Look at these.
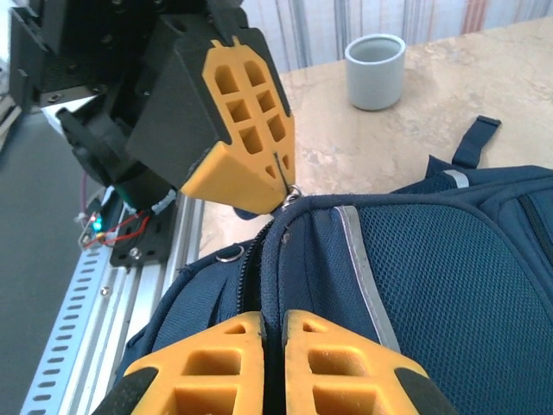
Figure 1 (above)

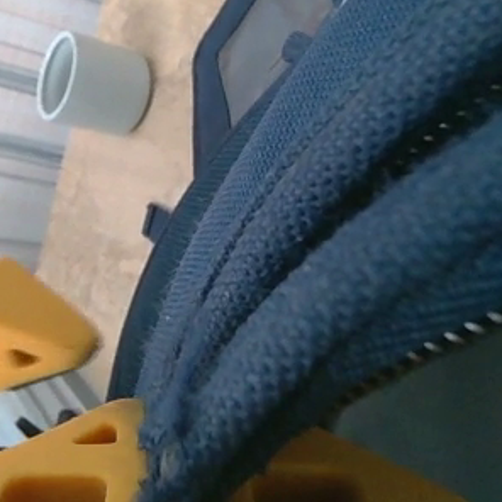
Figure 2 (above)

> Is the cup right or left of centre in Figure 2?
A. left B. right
A
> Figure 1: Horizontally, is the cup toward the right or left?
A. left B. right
B
